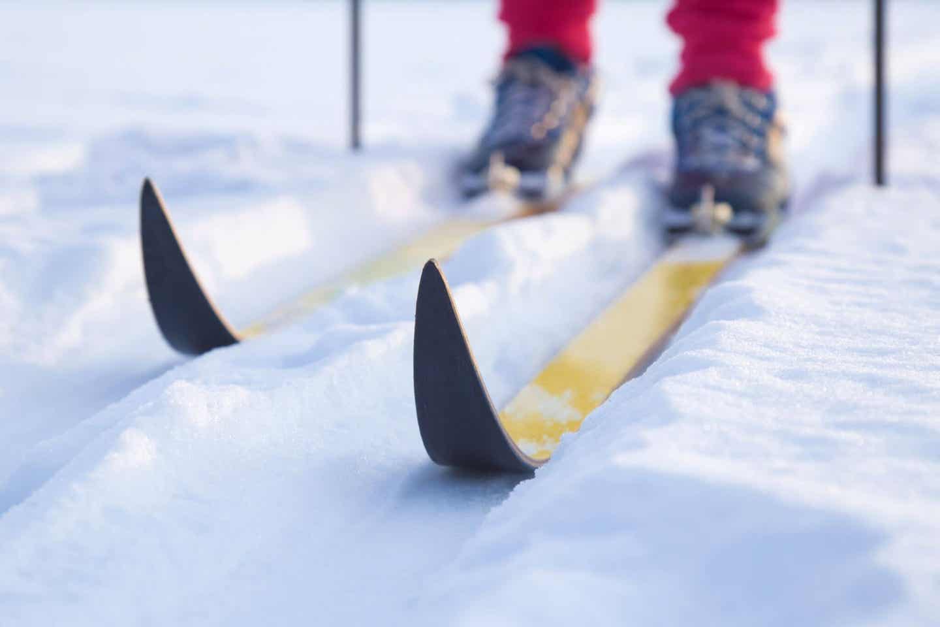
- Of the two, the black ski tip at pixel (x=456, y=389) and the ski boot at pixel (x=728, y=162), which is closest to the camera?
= black ski tip
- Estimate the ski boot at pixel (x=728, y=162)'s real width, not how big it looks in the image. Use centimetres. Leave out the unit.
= 10.5
